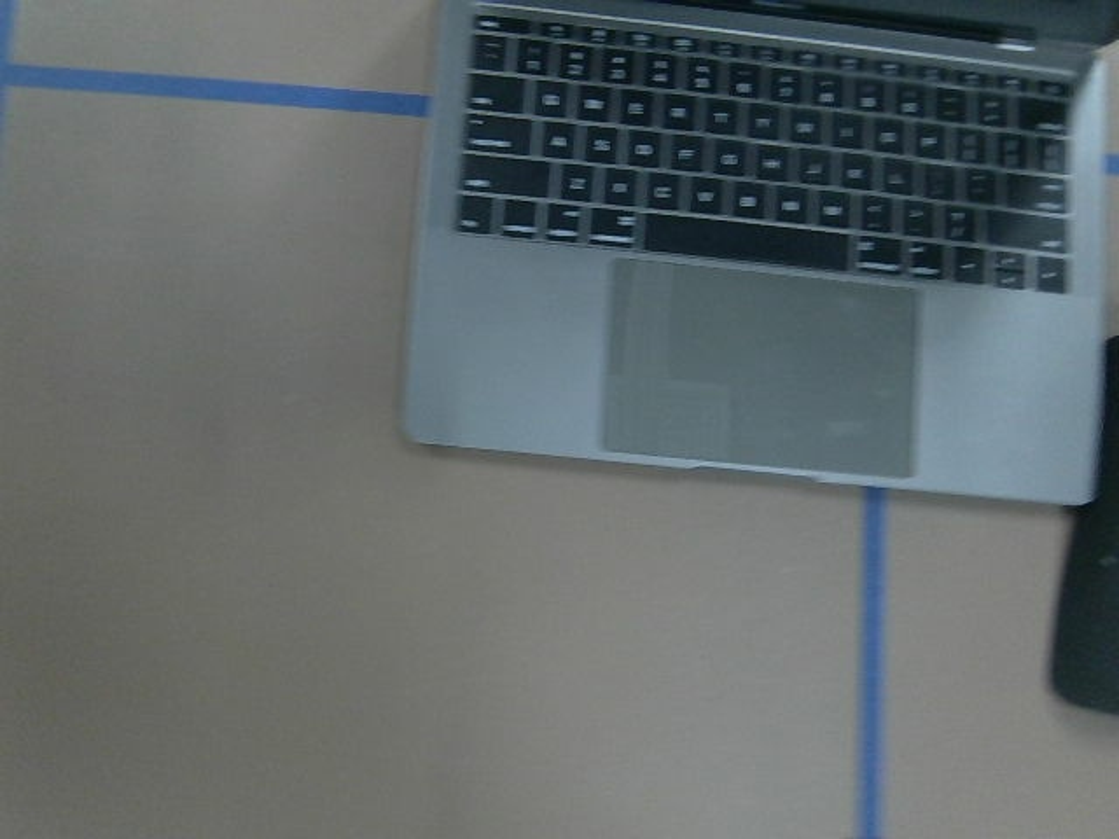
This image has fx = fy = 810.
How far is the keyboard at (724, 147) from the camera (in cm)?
36.6
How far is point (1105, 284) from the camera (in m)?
0.371
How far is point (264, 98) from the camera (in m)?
0.365
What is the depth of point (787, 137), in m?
0.365
